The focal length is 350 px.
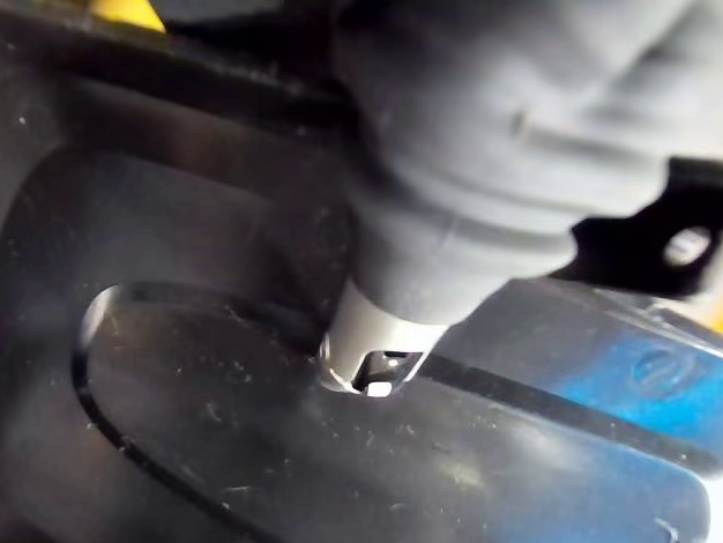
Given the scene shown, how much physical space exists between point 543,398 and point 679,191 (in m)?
0.078

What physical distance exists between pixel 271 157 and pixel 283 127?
0.038ft

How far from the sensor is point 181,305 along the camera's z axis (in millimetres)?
126

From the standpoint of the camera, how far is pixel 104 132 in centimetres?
9.7

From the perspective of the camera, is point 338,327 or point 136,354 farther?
point 136,354

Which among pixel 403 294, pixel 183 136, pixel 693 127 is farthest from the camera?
pixel 183 136

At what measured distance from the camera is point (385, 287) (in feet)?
0.227

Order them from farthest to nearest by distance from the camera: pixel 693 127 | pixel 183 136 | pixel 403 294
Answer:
pixel 183 136, pixel 403 294, pixel 693 127

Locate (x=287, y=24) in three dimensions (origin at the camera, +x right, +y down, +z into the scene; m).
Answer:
(-0.019, -0.063, 0.092)

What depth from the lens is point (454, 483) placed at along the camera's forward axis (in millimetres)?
117

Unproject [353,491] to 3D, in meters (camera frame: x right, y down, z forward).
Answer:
(-0.002, 0.075, 0.116)

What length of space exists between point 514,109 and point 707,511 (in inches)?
6.18

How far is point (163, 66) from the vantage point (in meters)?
0.078

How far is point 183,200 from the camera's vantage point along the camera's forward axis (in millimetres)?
116

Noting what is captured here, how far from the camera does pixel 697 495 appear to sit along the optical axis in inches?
4.45

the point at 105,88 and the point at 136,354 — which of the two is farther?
the point at 136,354

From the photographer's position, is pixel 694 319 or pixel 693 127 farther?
pixel 694 319

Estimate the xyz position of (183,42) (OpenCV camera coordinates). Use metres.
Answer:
(-0.037, -0.048, 0.075)

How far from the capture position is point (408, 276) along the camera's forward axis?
0.065 metres

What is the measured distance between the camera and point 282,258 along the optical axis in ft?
0.381

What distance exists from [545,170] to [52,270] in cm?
15.5
